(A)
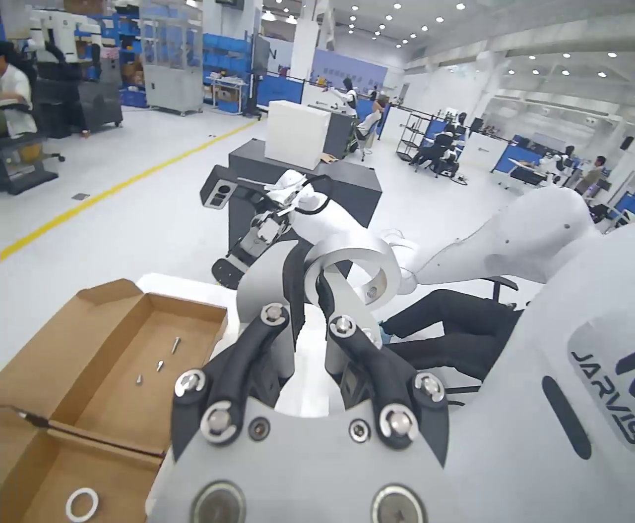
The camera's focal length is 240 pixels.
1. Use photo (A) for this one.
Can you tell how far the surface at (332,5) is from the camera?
I'd estimate 5.84 m.
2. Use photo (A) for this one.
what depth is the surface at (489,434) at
The camera is 0.27 m from the surface at (489,434).
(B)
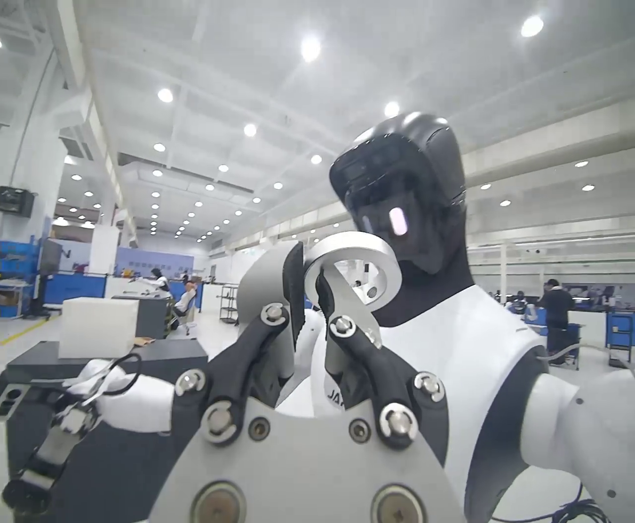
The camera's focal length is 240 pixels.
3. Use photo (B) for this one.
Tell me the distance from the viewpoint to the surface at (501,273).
Estimated at 6.17 m.
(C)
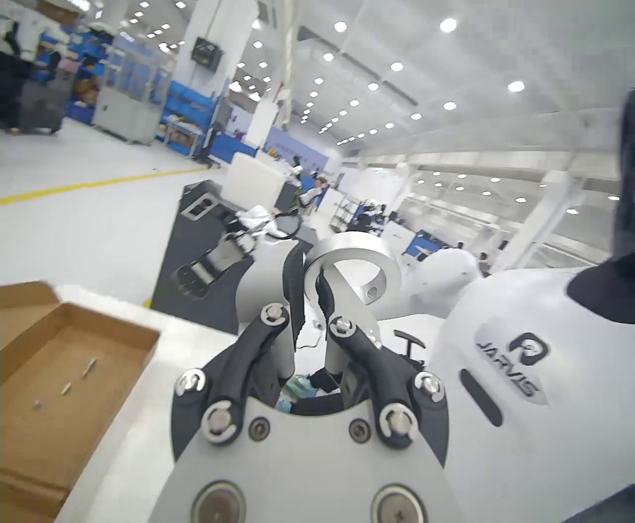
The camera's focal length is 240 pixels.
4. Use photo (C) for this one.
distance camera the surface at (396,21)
It's 3.76 m away.
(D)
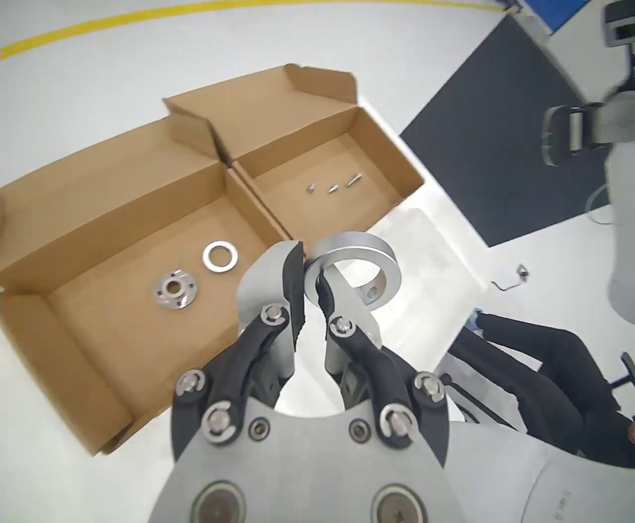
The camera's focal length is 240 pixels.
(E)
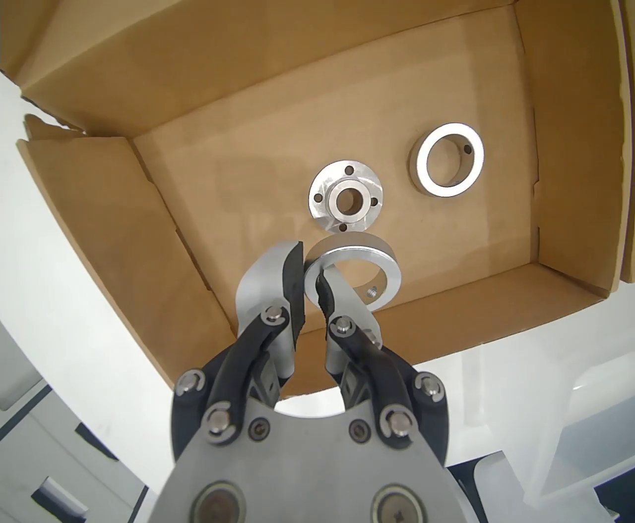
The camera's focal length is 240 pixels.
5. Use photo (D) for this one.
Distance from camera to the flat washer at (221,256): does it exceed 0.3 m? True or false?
true
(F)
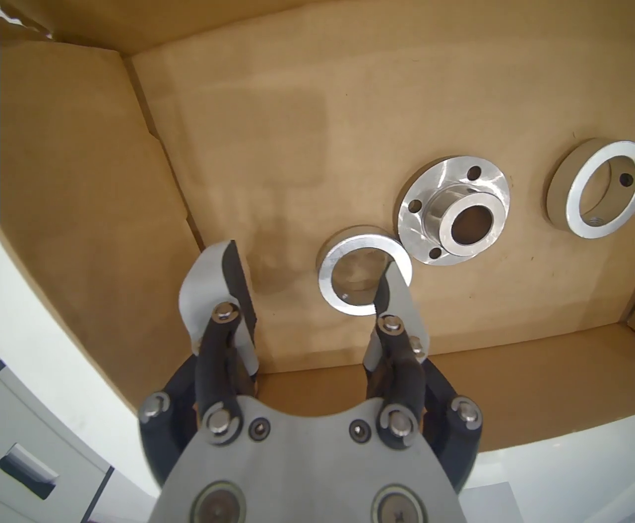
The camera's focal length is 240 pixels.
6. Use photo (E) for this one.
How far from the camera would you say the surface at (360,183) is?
About 0.16 m from the camera.
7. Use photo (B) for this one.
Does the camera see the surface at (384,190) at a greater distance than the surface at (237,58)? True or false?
false
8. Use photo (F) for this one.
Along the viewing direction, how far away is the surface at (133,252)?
0.10 m from the camera.
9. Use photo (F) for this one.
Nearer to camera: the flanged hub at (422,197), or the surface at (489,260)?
The flanged hub at (422,197), by the look of it.
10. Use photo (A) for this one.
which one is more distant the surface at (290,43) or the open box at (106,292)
The surface at (290,43), by depth.
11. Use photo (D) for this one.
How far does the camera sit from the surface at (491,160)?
Around 0.96 m.
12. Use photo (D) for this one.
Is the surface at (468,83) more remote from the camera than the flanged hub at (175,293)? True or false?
true
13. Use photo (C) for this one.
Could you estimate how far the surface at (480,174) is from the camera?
Maybe 6.03 m.
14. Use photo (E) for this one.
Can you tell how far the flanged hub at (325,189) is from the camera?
Close to 0.18 m.
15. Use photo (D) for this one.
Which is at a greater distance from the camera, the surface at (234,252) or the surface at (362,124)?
The surface at (362,124) is more distant.
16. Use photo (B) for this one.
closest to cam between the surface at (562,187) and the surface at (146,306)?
The surface at (146,306) is closer.
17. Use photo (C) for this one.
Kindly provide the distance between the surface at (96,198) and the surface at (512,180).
I get 8.00 m.
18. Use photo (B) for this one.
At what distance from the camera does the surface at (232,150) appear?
5.39 m or so.
